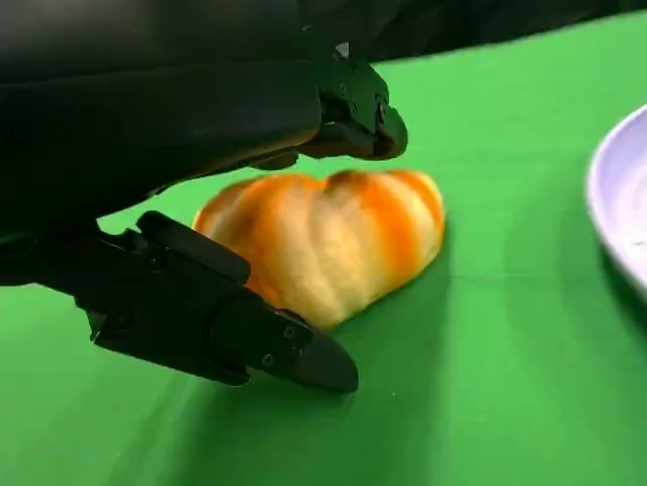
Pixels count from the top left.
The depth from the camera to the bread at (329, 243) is 13.5 centimeters.
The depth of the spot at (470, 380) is 11.9 centimeters.
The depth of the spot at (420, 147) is 26.3 centimeters.
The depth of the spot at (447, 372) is 12.4 centimeters.
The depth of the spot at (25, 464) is 14.4 centimeters.
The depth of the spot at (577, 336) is 12.0 centimeters.
